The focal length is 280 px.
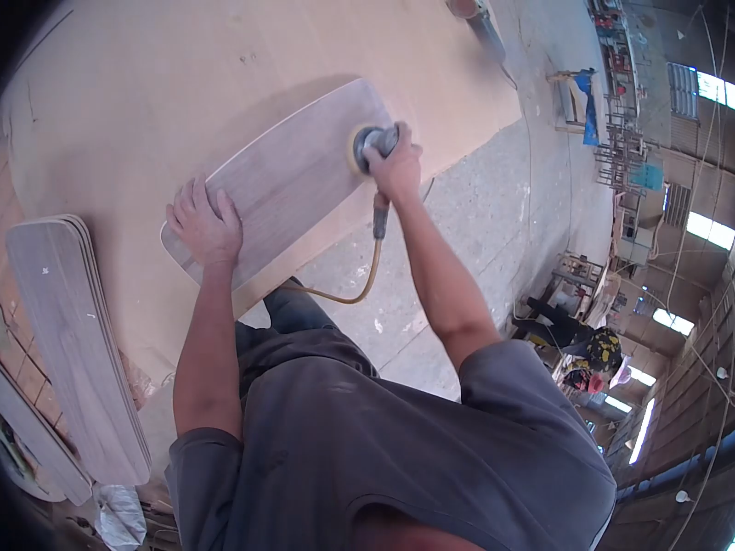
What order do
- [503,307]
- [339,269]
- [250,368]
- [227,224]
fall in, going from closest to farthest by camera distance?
[227,224]
[250,368]
[339,269]
[503,307]

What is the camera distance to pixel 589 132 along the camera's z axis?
218.1 centimetres

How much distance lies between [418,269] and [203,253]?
316 millimetres

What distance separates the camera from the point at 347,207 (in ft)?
1.893

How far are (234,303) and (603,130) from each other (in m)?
4.027

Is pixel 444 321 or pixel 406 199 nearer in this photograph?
pixel 444 321

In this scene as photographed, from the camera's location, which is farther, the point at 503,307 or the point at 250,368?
the point at 503,307

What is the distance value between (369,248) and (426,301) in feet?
4.009

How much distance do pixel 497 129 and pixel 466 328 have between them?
2.551 ft

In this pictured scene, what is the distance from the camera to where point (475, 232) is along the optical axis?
6.899 feet

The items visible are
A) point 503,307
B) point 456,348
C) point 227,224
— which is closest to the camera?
point 456,348

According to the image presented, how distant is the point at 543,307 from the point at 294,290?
378.9cm

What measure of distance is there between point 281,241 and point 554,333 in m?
3.348

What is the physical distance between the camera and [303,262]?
563 mm

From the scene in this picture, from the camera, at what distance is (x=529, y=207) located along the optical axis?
8.702ft

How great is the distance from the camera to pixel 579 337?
2407mm

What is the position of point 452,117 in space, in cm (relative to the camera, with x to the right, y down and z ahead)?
(22.7, -44.3, 66.9)

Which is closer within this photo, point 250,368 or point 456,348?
point 456,348

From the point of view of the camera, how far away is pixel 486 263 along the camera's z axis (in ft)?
7.587

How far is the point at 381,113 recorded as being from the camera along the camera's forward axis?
52.2 centimetres

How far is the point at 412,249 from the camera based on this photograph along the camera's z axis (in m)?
0.390

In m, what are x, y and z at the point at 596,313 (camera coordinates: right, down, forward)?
(2.871, 0.486, 2.665)

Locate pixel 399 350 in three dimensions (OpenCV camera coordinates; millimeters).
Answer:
(224, 536, 1967)
